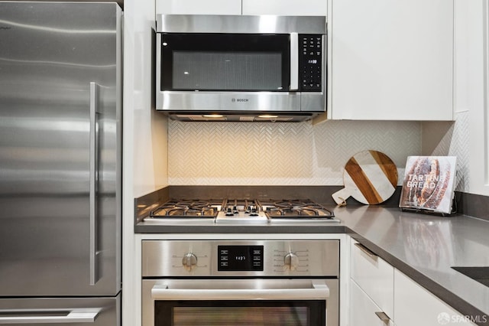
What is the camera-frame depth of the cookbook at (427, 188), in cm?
177.1
